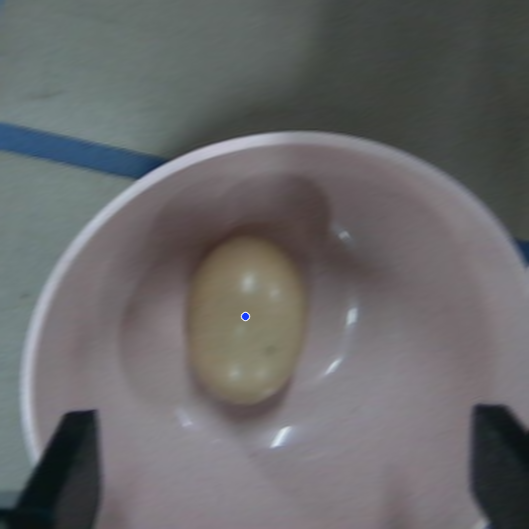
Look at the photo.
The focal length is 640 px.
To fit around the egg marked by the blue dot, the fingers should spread 3.9 cm.
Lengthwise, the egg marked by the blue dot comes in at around 5.5 cm.
